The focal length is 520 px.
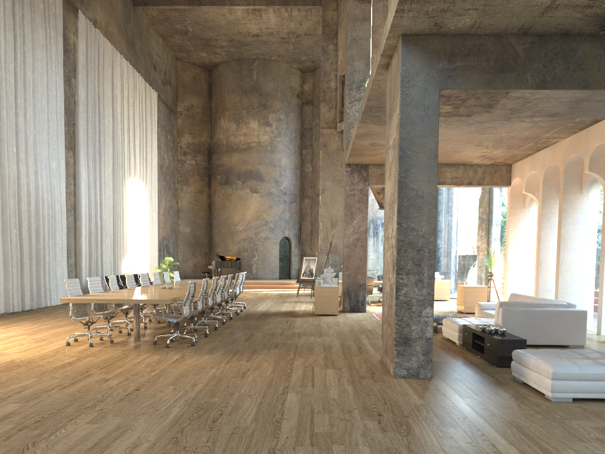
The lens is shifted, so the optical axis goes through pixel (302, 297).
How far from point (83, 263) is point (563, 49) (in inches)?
552

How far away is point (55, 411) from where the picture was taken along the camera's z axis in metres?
4.55

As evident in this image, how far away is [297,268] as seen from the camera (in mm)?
28501

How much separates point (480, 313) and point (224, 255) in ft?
61.5

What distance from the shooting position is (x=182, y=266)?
27544 millimetres

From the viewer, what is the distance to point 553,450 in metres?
3.74

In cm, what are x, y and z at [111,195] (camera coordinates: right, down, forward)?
(-659, -352, 1795)

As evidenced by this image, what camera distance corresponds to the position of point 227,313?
11.8 m

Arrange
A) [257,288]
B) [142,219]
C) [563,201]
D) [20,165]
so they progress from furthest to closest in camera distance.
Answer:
1. [257,288]
2. [142,219]
3. [20,165]
4. [563,201]

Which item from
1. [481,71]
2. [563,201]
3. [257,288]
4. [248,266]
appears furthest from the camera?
[248,266]

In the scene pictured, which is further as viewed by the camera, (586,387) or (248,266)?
(248,266)

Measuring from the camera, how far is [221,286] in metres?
11.0

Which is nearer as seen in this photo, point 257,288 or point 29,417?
point 29,417

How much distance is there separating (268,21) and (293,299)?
12646mm

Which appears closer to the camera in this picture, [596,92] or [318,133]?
[596,92]

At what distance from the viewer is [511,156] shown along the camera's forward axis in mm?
12244

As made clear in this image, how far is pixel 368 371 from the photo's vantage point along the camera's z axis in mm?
6349

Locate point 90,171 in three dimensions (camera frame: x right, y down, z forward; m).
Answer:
(-6.62, -3.93, 16.18)

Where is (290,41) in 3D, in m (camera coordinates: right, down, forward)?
(-0.57, -11.94, 24.28)

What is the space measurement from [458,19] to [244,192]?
2212 cm

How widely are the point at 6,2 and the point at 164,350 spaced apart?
967 cm

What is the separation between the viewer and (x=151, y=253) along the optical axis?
22389 millimetres

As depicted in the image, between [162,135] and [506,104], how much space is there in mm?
20839
